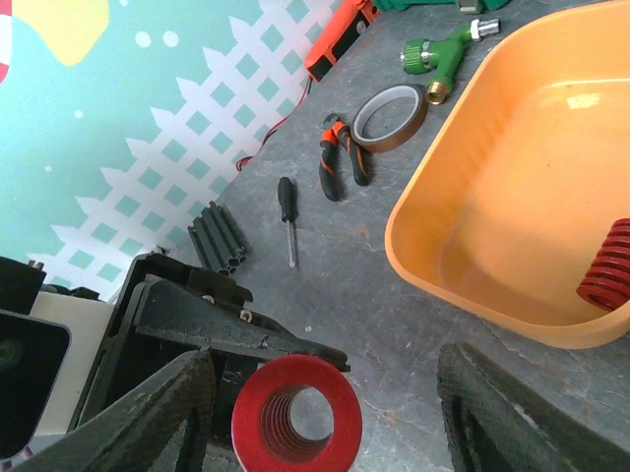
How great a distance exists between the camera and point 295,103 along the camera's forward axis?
66.5 centimetres

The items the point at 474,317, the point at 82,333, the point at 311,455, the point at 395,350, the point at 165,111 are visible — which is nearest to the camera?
the point at 311,455

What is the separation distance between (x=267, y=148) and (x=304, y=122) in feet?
0.249

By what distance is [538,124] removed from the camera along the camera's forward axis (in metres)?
0.319

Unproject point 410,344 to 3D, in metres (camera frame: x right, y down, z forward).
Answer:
(0.078, 0.087, 0.300)

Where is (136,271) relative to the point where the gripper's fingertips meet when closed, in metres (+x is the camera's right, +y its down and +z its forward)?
(-0.080, -0.016, 0.077)

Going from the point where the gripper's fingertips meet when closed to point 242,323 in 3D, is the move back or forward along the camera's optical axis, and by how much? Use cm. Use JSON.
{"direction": "forward", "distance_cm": 3.6}

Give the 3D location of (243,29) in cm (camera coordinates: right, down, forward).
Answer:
(-10.3, -30.6, 56.8)

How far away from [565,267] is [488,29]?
285 millimetres

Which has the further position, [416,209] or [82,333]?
[416,209]

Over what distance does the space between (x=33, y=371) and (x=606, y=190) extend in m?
0.340

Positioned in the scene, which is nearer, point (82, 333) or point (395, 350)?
point (82, 333)

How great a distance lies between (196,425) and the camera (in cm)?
6.5

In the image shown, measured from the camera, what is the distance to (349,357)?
1.077 ft

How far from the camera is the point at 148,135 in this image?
583 millimetres

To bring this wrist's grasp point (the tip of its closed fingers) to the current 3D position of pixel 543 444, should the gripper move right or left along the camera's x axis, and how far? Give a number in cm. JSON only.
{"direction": "right", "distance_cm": 3.0}

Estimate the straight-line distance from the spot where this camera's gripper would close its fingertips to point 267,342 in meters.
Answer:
0.032

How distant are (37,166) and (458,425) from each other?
641 mm

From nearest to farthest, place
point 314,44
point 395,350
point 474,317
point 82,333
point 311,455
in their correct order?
point 311,455
point 82,333
point 474,317
point 395,350
point 314,44

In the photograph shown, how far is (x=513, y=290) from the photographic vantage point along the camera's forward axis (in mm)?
270

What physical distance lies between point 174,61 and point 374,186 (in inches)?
14.17

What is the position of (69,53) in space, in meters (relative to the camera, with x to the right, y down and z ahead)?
(-0.316, -0.235, 0.491)

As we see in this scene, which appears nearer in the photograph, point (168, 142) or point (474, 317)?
point (474, 317)

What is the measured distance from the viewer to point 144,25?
1.679ft

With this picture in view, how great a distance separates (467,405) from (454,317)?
24.6 centimetres

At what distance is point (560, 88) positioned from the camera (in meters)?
0.314

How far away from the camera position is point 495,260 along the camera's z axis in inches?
11.39
